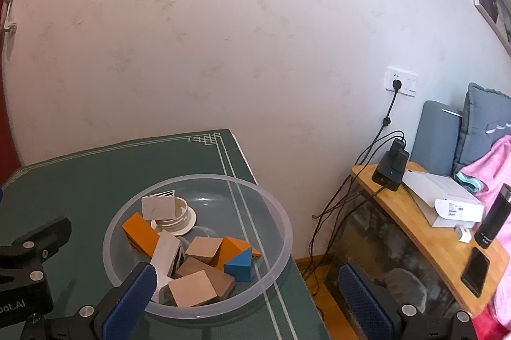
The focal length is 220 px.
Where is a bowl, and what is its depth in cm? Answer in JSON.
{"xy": [230, 206], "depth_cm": 33.0}
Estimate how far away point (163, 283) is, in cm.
19.0
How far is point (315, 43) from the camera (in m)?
0.50
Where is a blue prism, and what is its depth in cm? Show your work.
Location: (238, 268)
Opposite edges: (224, 264), (251, 264)
Size in pixels = 251 − 224 = 27 px
Real size ≈ 2.7 cm
Distance = focal length × real size ÷ size in pixels = 220 × 2.7 ÷ 27 = 22.0 cm
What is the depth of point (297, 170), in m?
0.72
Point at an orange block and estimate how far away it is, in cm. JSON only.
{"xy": [138, 230], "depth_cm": 24.0}
